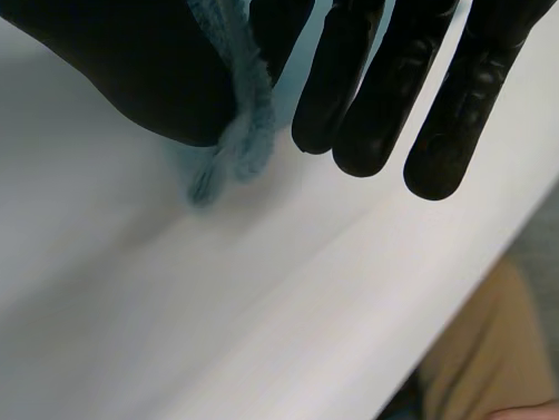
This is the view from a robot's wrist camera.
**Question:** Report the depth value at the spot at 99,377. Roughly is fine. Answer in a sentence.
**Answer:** The spot at 99,377 has a depth from the camera of 21 cm.

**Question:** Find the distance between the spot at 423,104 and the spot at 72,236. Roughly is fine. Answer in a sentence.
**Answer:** In the real scene, the spot at 423,104 and the spot at 72,236 are separated by 26 cm, point to point.

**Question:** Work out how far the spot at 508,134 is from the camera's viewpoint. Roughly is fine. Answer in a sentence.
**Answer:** The distance between the lens and the spot at 508,134 is 42 cm.

